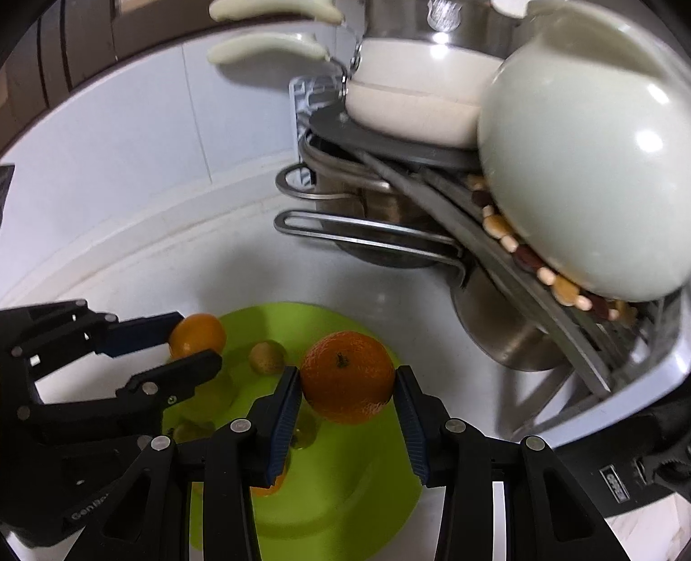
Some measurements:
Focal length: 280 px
Of the two, pixel column 254, row 151 and the stem seen at column 343, row 360, the farther is pixel column 254, row 151.
The photo places pixel column 400, row 232 at a depth of 228 millimetres.
The depth of pixel column 512, row 217 is 120 millimetres.
Pixel column 566, row 400 has a depth from the camera of 162 millimetres.
The depth of pixel column 271, row 510 is 137 millimetres.
Of pixel column 230, row 219 and pixel column 357, row 193, the camera is closer to pixel column 357, row 193.
The vector from the stem seen at column 343, row 360 to pixel column 230, row 219 has a length of 314 millimetres.
